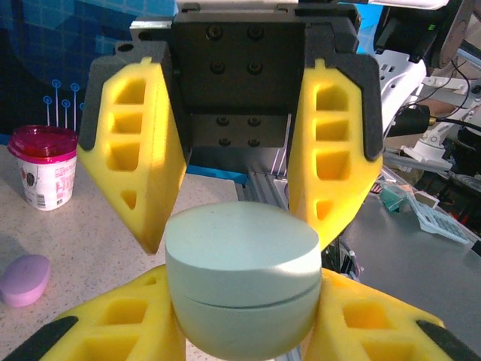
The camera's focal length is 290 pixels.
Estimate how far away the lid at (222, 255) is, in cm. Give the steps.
Real size: about 3.6 cm
Endpoints: (166, 258), (320, 250)
Apparent size = sqrt((320 - 166)^2 + (258 - 250)^2) = 154 px
Distance from the camera = focal length * real size / apparent size = 290 * 3.6 / 154 = 6.8 cm
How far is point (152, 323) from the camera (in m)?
0.061
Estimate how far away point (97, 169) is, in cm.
9.3
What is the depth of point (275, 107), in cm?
14.2
